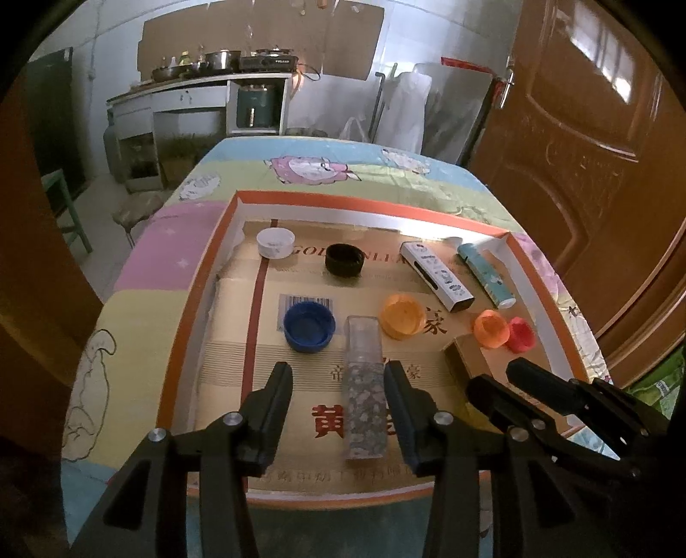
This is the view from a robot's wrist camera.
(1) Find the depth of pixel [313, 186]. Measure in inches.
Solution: 12
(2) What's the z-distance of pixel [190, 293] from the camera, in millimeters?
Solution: 136
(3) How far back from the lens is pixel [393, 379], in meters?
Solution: 0.11
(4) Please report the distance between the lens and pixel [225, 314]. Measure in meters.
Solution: 0.16
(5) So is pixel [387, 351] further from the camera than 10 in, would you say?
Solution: no
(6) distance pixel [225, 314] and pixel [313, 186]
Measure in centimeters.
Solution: 21
